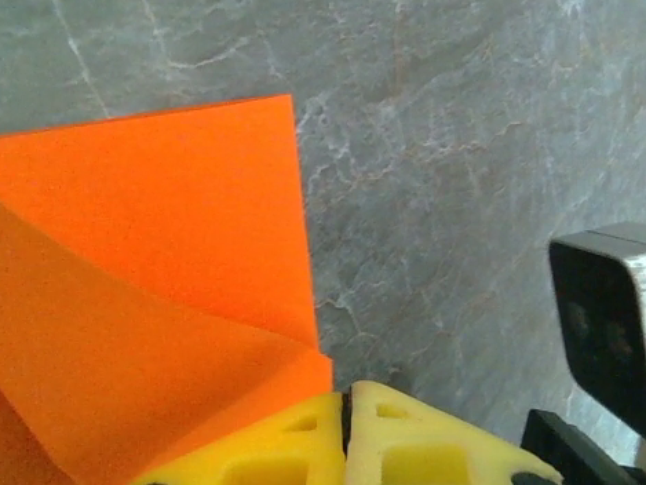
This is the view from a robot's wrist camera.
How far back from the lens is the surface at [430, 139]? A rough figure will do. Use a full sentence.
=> The surface at [430, 139] is at a depth of 6 in.
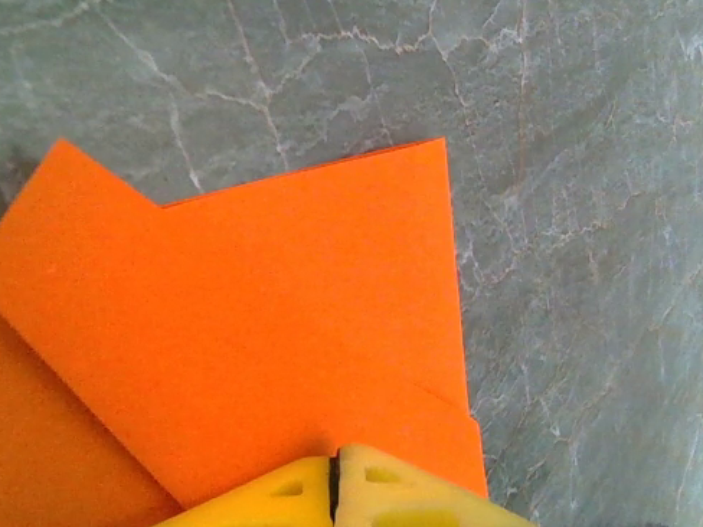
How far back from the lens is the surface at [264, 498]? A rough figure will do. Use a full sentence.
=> The surface at [264, 498] is at a depth of 3 in.
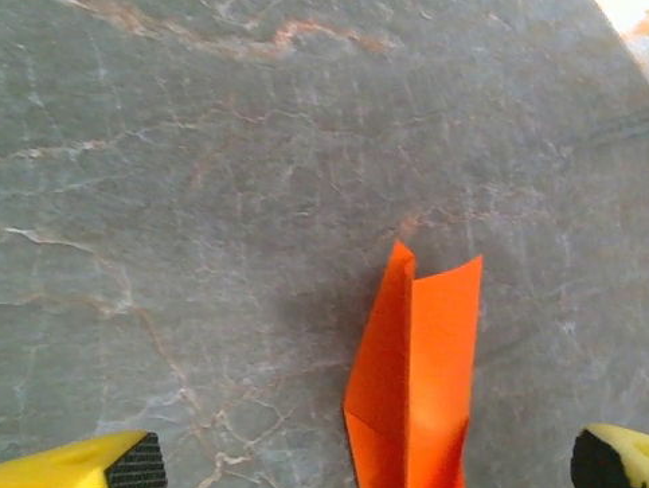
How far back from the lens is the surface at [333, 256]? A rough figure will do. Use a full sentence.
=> The surface at [333, 256] is at a depth of 10 in.
